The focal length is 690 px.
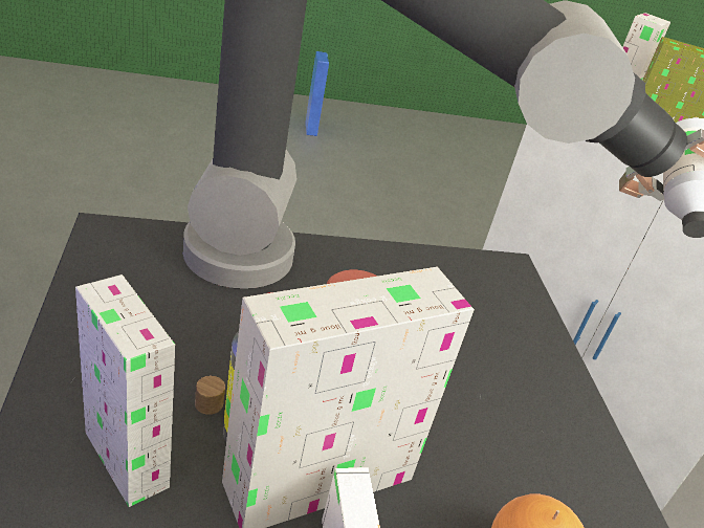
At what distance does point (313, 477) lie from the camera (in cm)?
57.1

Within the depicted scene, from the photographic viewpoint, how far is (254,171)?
768 millimetres

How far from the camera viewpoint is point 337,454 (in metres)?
0.57

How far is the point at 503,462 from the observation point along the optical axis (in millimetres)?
688

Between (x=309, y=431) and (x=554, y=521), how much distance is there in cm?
21.4

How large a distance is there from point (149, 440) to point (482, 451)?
33.2 centimetres

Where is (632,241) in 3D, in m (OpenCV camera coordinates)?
(0.640, -0.051, 1.541)

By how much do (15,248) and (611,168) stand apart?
5.864ft

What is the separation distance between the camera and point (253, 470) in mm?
527

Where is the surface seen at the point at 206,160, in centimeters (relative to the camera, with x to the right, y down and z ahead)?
(-60.0, -42.7, 286.1)

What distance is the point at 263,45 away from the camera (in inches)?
26.93

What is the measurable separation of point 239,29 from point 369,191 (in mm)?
2233

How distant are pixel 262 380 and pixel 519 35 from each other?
1.291 ft

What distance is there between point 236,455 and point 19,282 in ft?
5.81

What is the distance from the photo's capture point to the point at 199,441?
2.119 ft

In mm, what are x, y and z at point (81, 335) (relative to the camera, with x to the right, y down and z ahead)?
(-216, 57, 556)

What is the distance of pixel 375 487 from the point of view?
0.63 m

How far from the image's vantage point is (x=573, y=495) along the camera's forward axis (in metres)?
0.67
